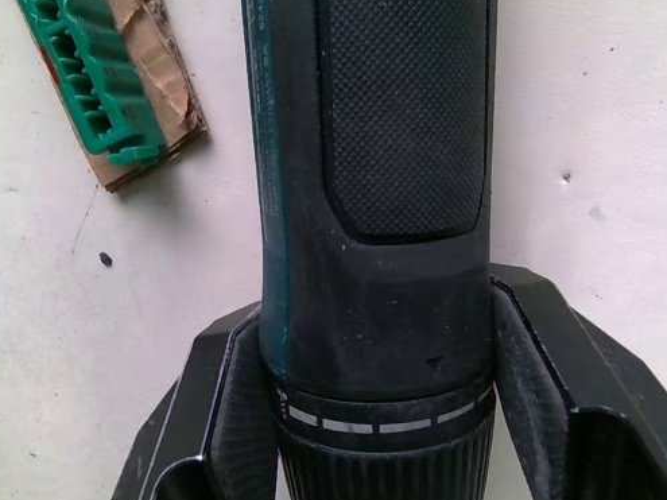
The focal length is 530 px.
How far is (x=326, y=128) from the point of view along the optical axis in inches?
2.77

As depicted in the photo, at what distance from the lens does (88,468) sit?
13.5cm

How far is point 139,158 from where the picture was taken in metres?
0.097

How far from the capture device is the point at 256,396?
81 mm

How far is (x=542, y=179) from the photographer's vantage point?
104mm

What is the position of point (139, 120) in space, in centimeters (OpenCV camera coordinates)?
(-3.5, -2.3, 9.7)

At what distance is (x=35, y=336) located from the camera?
0.125 meters

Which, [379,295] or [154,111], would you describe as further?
[154,111]

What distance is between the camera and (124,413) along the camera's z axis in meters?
0.127

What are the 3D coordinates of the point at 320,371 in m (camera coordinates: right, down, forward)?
(-0.002, 0.018, 0.077)

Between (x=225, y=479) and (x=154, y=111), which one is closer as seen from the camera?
(x=225, y=479)

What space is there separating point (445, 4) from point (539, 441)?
0.058 m

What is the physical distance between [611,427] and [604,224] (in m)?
0.056

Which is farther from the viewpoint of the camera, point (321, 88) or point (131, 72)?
point (131, 72)

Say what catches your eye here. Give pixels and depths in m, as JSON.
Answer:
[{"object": "electric screwdriver", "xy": [379, 205], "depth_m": 0.071}]

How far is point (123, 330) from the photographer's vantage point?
0.120 metres

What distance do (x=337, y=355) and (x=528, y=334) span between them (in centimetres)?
2.6
